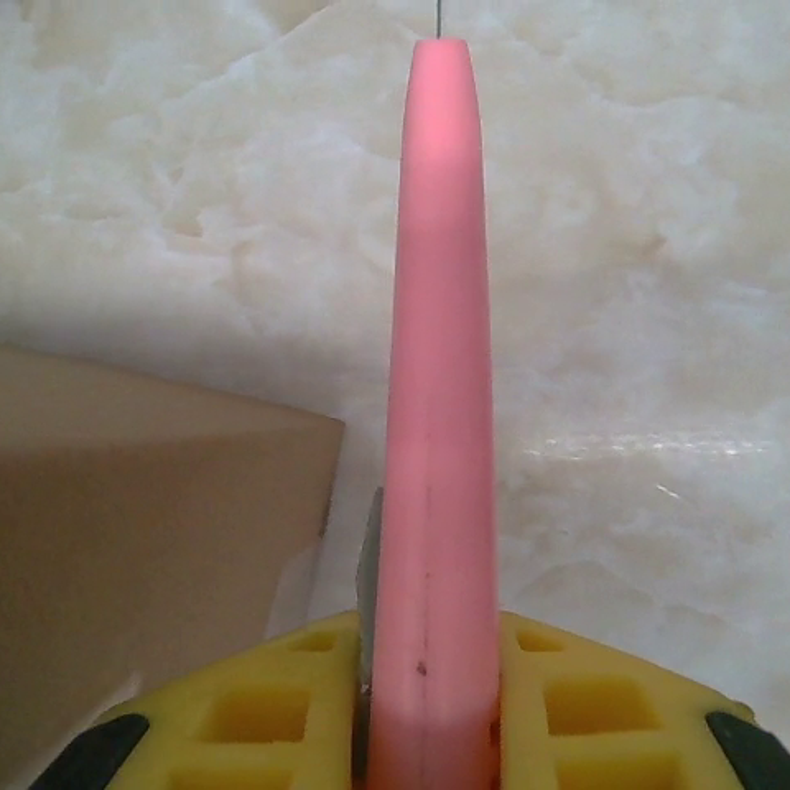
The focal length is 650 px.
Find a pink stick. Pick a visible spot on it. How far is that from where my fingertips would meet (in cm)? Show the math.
Where the fingertips would meet: pixel (417, 646), depth ≈ 9.3 cm
Pink stick: pixel (436, 662), depth ≈ 6.3 cm
Ahead = object depth − fingertip depth = 6.3 − 9.3 = -3.0 cm
Right of the fingertips ≈ 0.2 cm
Down from the fingertips ≈ -1.0 cm
Total distance = √(ahead² + right² + down²) = √((-3.0)² + 0.2² + (-1.0)²) = 3.2 cm
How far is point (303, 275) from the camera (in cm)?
21.9
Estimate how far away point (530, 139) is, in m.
0.211
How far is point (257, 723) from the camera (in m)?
0.072
